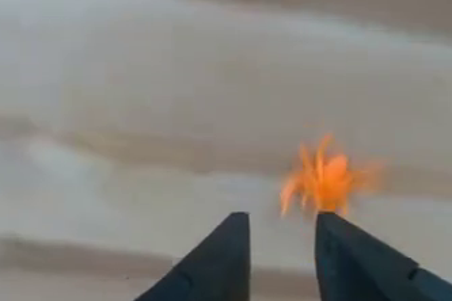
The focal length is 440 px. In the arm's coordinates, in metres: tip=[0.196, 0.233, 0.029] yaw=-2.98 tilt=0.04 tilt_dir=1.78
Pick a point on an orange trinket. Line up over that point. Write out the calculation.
Orange trinket: at (327, 181)
Going straight down, the gripper lands at: (276, 161)
Offset right in the image ≈ 0.018 m
Offset up in the image ≈ -0.008 m
Image right, in the arm's axes = (cos(yaw), sin(yaw)) = (cos(-2.98), sin(-2.98)) = (-0.987, -0.161)
Image up, in the arm's axes = (-sin(yaw), cos(yaw)) = (0.161, -0.987)
Move = offset right × image right + offset up × image up = 0.018 × (-0.987, -0.161) + (-0.008) × (0.161, -0.987) = (-0.019, 0.005) m
Goal = tip + move = (0.196, 0.233) + (-0.019, 0.005) = (0.177, 0.238) m
Distance to move = √((-0.019)² + 0.005²) = 0.01965 m
Lined up already (within 0.02 m)? 0.01965 < 0.02, so yes
